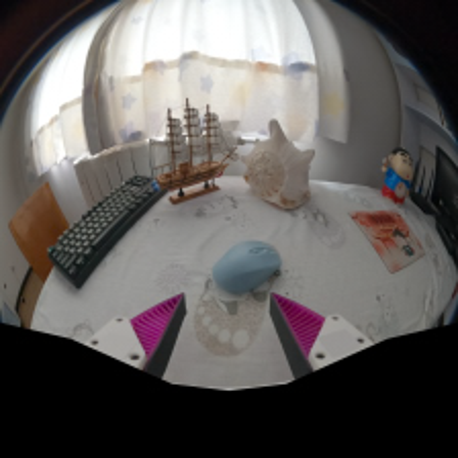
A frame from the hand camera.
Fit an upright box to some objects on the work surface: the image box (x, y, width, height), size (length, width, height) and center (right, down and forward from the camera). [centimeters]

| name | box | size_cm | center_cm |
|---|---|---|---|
| blue computer mouse | [213, 241, 69, 53] | [9.1, 5.6, 3.4] | [2.5, 5.3, 24.0] |

